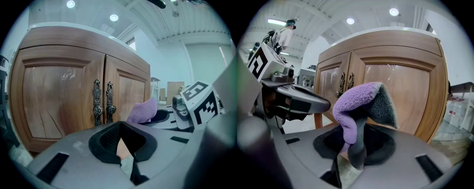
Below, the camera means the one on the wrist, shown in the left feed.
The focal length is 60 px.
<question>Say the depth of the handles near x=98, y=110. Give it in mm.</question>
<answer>115 mm</answer>
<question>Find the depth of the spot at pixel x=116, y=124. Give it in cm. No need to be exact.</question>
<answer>9 cm</answer>
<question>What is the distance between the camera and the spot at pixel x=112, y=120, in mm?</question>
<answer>158 mm</answer>
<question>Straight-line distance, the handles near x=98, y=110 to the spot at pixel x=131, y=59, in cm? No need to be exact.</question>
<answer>22 cm</answer>
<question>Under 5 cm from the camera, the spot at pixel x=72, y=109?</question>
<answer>No</answer>
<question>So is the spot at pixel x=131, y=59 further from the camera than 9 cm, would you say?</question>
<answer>Yes</answer>
